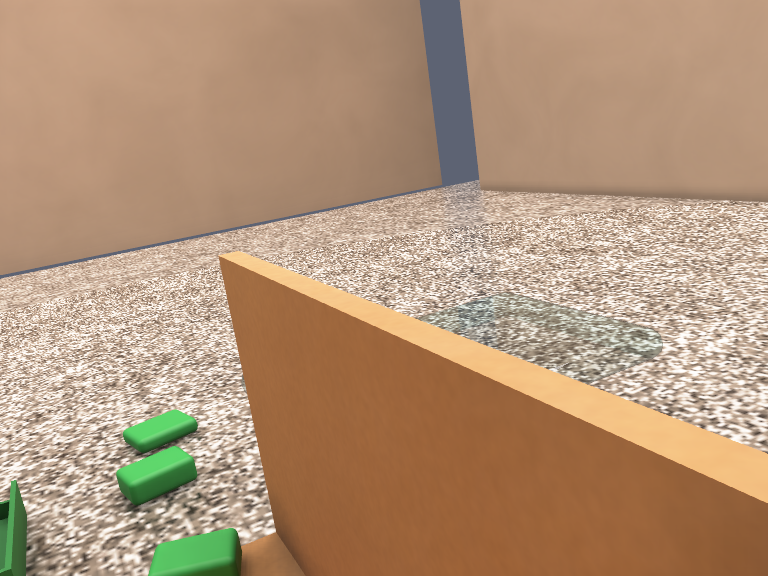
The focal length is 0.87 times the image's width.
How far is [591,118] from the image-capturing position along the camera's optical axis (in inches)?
72.29

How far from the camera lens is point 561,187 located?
6.583ft

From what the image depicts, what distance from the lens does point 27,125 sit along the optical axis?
204.1 cm

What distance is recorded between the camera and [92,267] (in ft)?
6.394

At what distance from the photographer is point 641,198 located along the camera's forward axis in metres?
1.726

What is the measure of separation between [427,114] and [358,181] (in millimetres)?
400

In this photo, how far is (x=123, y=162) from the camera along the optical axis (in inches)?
85.84

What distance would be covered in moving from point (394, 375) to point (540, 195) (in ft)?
6.217

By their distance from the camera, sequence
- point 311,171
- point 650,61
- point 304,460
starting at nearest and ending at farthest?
point 304,460 < point 650,61 < point 311,171

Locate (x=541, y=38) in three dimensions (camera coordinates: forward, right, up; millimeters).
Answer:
(1932, 453, 718)

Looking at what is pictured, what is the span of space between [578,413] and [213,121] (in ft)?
7.570

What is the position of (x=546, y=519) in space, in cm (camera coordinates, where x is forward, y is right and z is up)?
(17.0, 4.1, -5.9)

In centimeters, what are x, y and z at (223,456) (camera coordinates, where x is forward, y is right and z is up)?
(64.8, -15.5, -16.3)

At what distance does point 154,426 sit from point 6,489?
5.68 inches

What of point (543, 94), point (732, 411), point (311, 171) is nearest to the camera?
point (732, 411)

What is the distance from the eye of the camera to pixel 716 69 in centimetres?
147.9

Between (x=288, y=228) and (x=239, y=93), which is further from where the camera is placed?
(x=239, y=93)

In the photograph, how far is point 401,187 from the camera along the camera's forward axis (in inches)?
104.70

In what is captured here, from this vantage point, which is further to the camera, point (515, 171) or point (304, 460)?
point (515, 171)

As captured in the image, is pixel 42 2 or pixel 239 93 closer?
pixel 42 2

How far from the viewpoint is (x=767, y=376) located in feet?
2.116

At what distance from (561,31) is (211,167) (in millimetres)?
1212

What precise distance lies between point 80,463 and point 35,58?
5.792 ft
